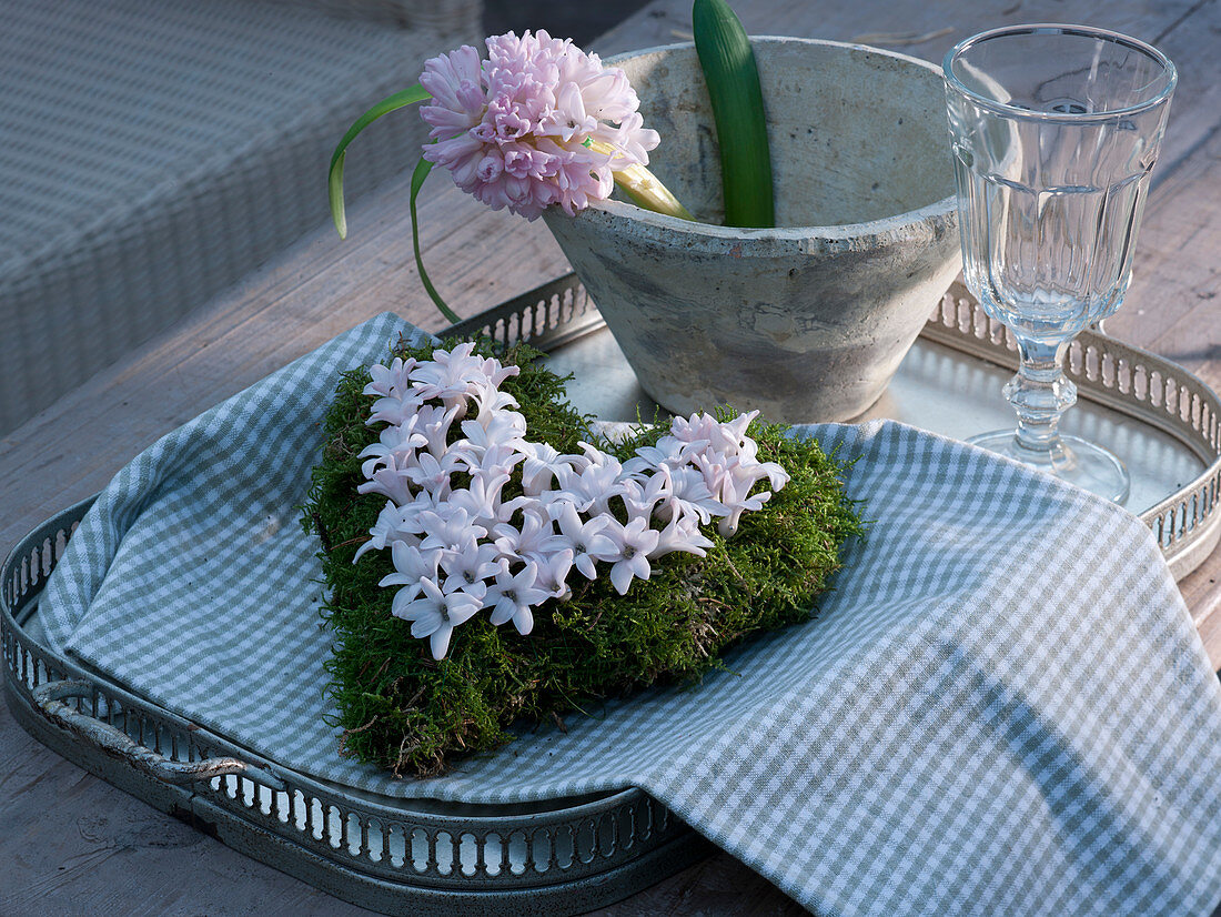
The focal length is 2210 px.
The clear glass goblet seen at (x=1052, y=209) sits 77.5 cm from the camera.
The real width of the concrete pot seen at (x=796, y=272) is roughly 16.1 cm.
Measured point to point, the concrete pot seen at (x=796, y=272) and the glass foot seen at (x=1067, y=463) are 14.1 cm apart.
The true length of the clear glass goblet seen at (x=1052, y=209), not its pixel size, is 16.0 cm.
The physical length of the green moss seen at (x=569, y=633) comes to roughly 16.7 cm.
